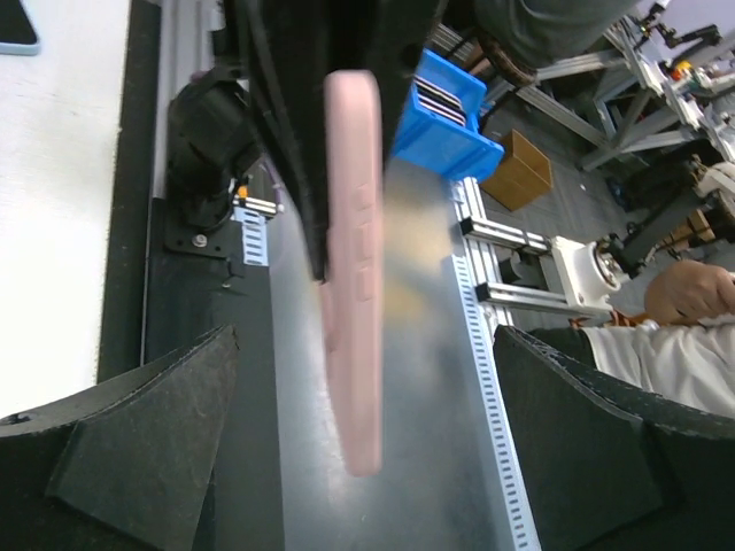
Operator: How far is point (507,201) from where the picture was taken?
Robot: 268.7cm, roughly.
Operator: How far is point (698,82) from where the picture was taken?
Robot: 296.6cm, roughly.
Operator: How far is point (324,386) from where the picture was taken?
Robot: 51.7cm, roughly.
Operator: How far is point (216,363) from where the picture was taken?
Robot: 12.8cm, roughly.
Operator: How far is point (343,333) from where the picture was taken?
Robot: 16.0cm, roughly.
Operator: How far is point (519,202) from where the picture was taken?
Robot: 268.9cm, roughly.
